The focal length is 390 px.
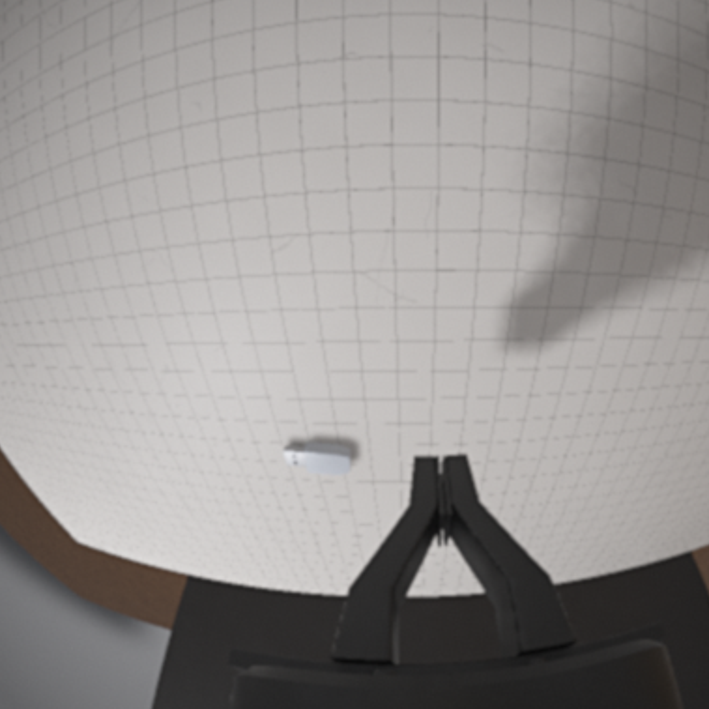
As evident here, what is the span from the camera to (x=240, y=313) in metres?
0.17

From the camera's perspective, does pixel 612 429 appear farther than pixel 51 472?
No

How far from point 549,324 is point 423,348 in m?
0.06

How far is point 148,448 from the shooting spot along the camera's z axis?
0.23 meters

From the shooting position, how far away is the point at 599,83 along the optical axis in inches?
3.74

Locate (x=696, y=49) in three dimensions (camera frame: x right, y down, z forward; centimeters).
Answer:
(12.7, -12.0, 7.4)

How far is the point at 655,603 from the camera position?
1.465 ft

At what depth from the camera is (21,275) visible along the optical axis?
168 mm

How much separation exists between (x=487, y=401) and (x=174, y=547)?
0.31 metres

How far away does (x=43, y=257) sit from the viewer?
0.16m

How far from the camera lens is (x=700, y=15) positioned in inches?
2.55

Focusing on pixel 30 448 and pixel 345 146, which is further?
pixel 30 448

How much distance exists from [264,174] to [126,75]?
7.8 centimetres

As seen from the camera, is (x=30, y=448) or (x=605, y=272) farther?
(x=30, y=448)

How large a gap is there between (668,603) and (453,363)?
0.73 meters

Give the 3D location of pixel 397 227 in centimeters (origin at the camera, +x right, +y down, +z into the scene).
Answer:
(1.5, -4.7, 13.8)

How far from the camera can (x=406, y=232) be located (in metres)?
0.14
